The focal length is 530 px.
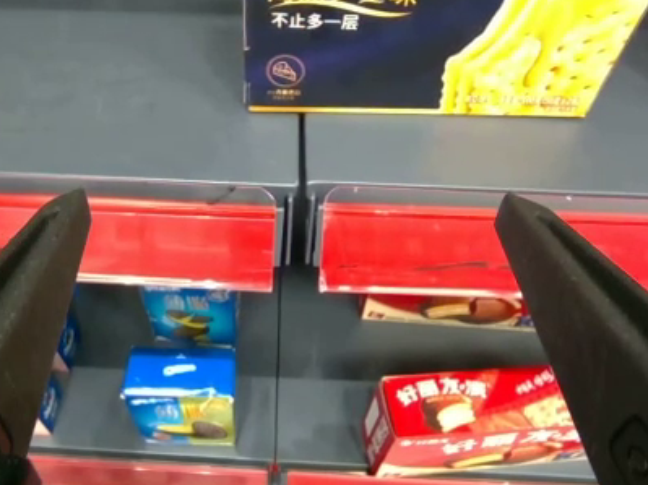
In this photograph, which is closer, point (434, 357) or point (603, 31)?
point (603, 31)

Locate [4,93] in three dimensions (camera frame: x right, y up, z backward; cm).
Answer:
(-16.2, 7.6, -24.9)

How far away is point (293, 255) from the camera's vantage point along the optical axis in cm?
24.8

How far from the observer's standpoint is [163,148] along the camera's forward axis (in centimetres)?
23.7

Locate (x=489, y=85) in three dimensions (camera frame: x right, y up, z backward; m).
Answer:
(0.076, 0.073, -0.253)

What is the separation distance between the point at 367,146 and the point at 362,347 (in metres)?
0.42

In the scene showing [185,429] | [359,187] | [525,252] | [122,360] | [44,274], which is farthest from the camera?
[122,360]

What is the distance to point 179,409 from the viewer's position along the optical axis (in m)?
0.47

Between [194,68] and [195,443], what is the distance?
1.318ft

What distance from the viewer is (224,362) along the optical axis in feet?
1.54

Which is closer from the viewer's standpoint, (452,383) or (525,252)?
(525,252)

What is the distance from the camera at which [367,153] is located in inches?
9.67

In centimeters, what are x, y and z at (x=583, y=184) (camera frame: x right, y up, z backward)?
(11.2, 2.6, -24.5)

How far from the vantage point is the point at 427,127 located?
0.26 metres

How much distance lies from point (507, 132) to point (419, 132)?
0.137 feet

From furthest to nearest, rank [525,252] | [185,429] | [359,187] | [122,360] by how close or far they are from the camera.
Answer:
[122,360] → [185,429] → [359,187] → [525,252]

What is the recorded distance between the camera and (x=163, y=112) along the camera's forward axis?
0.25 m

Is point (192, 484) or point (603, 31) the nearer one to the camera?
point (603, 31)

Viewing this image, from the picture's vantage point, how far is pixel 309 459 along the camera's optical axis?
55.0cm

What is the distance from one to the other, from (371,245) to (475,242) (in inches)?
1.78

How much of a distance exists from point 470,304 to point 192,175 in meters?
0.47

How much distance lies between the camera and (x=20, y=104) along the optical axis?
24.6 centimetres

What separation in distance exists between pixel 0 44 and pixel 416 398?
424mm
